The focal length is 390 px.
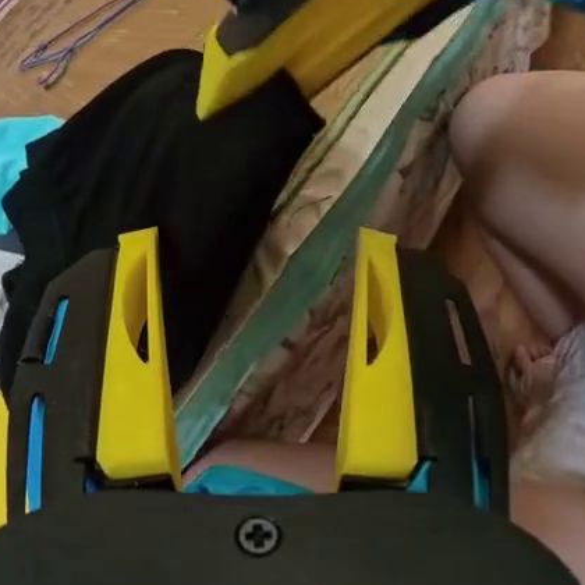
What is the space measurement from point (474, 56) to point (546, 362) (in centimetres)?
56.6

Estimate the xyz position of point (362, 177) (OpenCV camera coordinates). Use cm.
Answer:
(5.4, -8.6, 28.3)

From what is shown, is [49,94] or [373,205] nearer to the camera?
[373,205]

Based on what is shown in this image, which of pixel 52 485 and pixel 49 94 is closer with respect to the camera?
pixel 52 485

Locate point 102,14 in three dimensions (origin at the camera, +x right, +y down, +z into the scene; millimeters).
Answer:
(-410, -586, 638)

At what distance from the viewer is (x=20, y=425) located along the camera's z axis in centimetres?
6.5

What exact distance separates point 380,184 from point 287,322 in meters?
0.133

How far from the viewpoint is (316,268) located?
0.290m

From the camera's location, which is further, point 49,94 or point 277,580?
point 49,94

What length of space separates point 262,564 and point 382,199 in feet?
0.989

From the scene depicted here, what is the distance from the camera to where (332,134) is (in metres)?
0.296

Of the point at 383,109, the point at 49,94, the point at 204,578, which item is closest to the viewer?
the point at 204,578

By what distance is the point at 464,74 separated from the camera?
331 mm

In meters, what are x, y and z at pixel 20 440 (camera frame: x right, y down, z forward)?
(-0.052, 0.031, 0.063)

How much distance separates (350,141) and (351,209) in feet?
0.175

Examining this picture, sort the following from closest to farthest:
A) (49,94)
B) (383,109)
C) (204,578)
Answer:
(204,578) < (383,109) < (49,94)

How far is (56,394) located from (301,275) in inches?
8.70

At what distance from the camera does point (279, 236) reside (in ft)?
0.915

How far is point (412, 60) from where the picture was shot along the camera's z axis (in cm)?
29.6

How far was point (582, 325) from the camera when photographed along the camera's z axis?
31.8 centimetres

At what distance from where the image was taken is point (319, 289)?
300 mm

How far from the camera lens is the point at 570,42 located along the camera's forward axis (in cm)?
83.4

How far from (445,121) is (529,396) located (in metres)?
0.562
